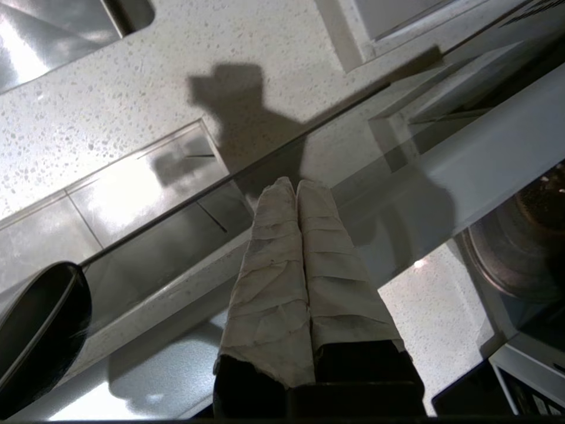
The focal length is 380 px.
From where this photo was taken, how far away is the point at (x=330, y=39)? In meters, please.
about 0.429 meters
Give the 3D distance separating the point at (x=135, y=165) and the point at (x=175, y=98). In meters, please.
about 0.081 meters
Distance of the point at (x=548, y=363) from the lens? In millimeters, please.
about 465 millimeters
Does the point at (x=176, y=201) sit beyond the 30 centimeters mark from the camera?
yes
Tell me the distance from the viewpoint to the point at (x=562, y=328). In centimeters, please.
about 46.2 centimeters
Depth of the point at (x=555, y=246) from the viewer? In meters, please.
about 0.472 meters
